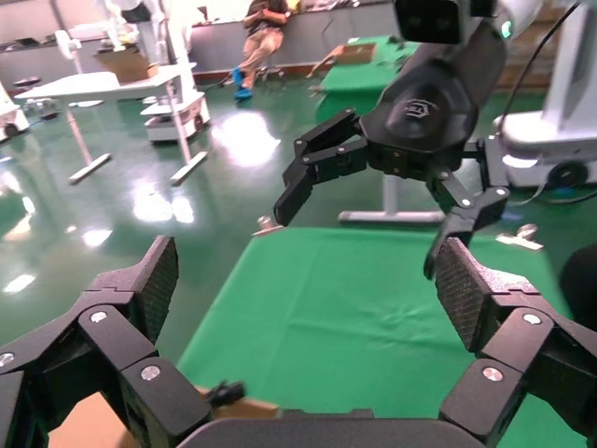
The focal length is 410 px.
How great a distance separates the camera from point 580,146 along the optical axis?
1878mm

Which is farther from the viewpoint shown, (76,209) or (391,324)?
(76,209)

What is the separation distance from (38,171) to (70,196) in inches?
26.14

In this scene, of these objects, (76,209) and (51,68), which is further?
(51,68)

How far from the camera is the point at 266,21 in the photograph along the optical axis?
4.53m

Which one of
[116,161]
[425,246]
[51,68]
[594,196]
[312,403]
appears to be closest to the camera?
[312,403]

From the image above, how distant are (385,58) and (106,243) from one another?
1.75m

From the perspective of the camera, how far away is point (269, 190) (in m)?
2.60

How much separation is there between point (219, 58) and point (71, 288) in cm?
394.7

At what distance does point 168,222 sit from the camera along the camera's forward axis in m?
2.38

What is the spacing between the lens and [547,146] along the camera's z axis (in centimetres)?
190.3

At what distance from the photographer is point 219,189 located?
8.781 ft

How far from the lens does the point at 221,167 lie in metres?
2.95

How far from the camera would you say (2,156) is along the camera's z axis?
3424 millimetres

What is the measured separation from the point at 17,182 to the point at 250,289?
3.01 meters

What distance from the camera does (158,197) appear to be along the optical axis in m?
2.65

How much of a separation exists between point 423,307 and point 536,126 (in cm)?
175.7

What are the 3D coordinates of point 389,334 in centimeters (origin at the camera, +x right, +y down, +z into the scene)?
(14.1, 17.3, 63.8)

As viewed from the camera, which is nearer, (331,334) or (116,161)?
(331,334)

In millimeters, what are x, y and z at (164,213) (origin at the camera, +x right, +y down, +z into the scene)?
(-824, -65, 2464)

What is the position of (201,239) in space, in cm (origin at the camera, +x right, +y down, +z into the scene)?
(-53.8, 8.5, 221.5)

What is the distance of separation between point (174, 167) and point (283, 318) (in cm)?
258.7

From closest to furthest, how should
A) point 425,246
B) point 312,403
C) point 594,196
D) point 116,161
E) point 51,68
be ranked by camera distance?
1. point 312,403
2. point 425,246
3. point 594,196
4. point 116,161
5. point 51,68
